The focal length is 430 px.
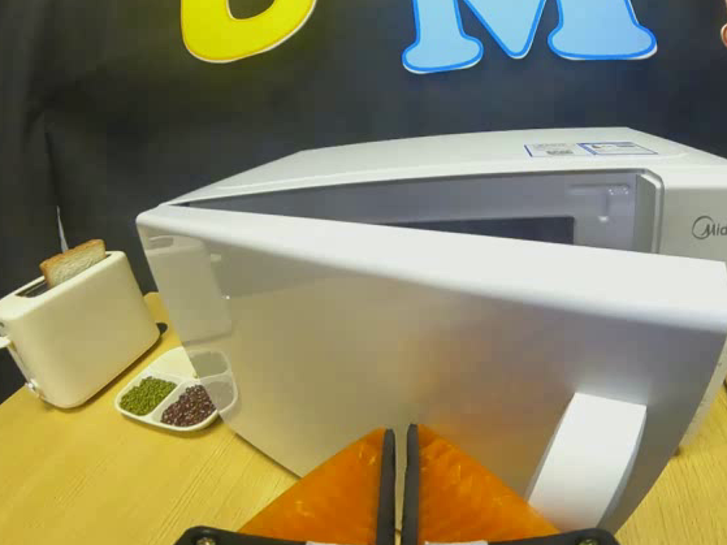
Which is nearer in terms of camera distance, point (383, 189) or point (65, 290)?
point (383, 189)

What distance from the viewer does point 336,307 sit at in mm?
152

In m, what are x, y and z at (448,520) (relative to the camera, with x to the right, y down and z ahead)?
(0.019, 0.071, 0.087)

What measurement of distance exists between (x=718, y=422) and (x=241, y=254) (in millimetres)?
389

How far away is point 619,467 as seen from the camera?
8.2 centimetres

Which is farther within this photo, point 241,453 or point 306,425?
point 241,453

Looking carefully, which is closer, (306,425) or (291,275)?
(291,275)

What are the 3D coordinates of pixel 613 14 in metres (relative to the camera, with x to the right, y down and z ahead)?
(0.315, -0.390, 0.386)

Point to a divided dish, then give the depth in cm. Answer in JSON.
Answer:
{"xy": [177, 394], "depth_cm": 43.1}

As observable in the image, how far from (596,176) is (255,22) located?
62.1 centimetres

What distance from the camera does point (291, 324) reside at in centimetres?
17.9

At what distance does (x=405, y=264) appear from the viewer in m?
0.126

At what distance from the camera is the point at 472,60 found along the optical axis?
49.9 centimetres

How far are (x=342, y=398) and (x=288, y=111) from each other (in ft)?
1.858

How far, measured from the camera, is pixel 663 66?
15.49 inches

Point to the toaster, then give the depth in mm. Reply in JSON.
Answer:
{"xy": [76, 332], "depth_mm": 431}

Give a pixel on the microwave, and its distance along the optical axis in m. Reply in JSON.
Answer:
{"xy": [684, 208], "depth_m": 0.157}

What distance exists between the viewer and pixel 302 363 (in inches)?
7.44

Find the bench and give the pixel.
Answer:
(87, 509)

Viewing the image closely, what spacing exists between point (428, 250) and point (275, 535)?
0.334ft

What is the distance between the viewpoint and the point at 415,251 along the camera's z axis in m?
0.130
